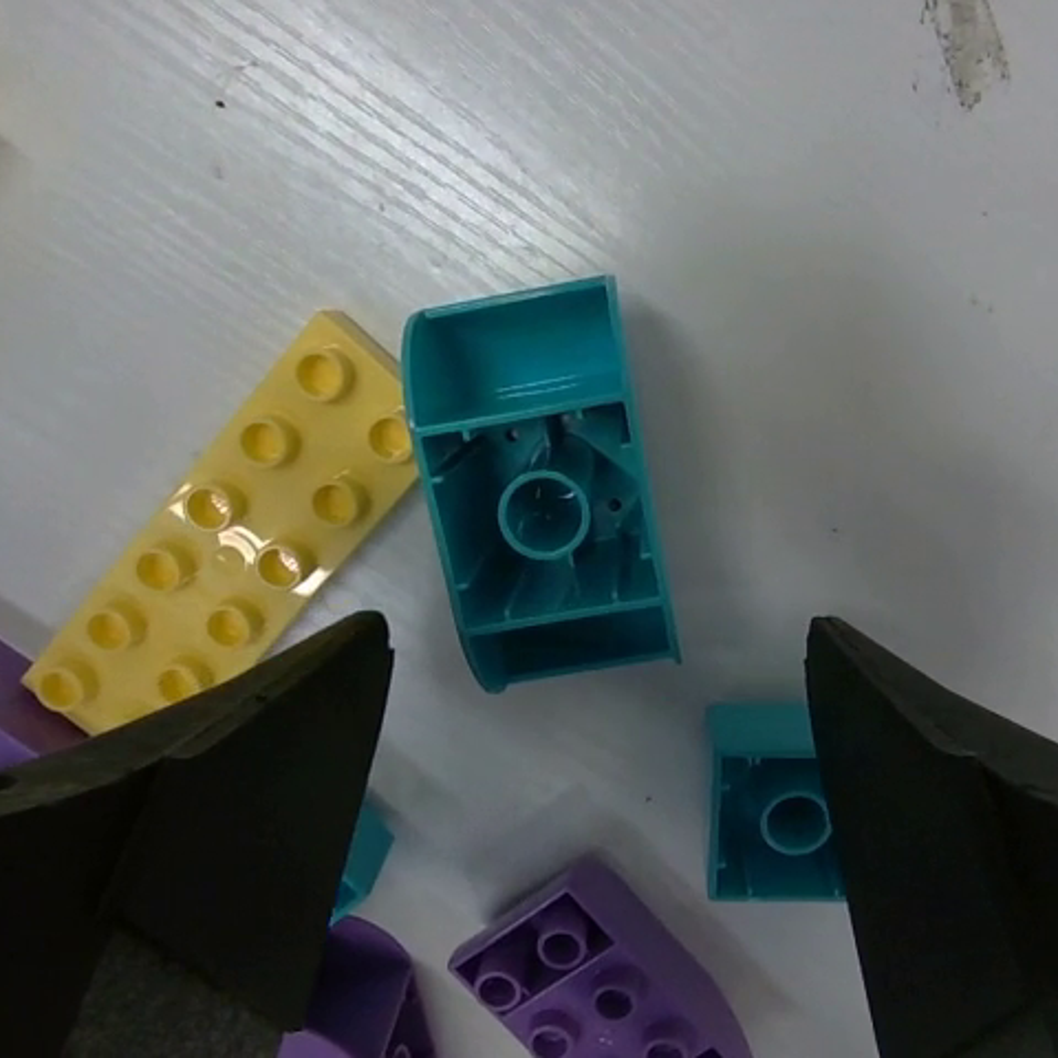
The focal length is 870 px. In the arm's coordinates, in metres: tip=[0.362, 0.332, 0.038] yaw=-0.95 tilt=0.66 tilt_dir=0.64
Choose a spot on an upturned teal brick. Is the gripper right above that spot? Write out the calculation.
Upturned teal brick: pixel (543, 497)
Going straight down, the gripper lands at: (594, 633)
Gap right in the image: about -0.006 m
Gap up in the image: about 0.025 m
Image right, in the arm's axes = (cos(yaw), sin(yaw)) = (cos(-0.95), sin(-0.95)) = (0.582, -0.813)
Image up, in the arm's axes = (-sin(yaw), cos(yaw)) = (0.813, 0.582)
Move = gap right * image right + gap up * image up = -0.006 * (0.582, -0.813) + 0.025 * (0.813, 0.582) = (0.017, 0.019) m
Goal = tip + move = (0.362, 0.332) + (0.017, 0.019) = (0.379, 0.351) m
Length of the move = sqrt(0.017^2 + 0.019^2) = 0.025 m
Lined up (within 0.02 m)? 0.025 >= 0.02, so no
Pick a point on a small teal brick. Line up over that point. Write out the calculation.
Small teal brick: pixel (779, 805)
Going straight down, the gripper lands at: (594, 633)
Gap right in the image: about 0.033 m
Gap up in the image: about -0.035 m
Image right, in the arm's axes = (cos(yaw), sin(yaw)) = (cos(-0.95), sin(-0.95)) = (0.582, -0.813)
Image up, in the arm's axes = (-sin(yaw), cos(yaw)) = (0.813, 0.582)
Move = gap right * image right + gap up * image up = 0.033 * (0.582, -0.813) + (-0.035) * (0.813, 0.582) = (-0.009, -0.047) m
Goal = tip + move = (0.362, 0.332) + (-0.009, -0.047) = (0.353, 0.285) m
Length of the move = sqrt((-0.009)^2 + (-0.047)^2) = 0.048 m
Lined up to begin with (within 0.02 m)? 0.048 >= 0.02, so no
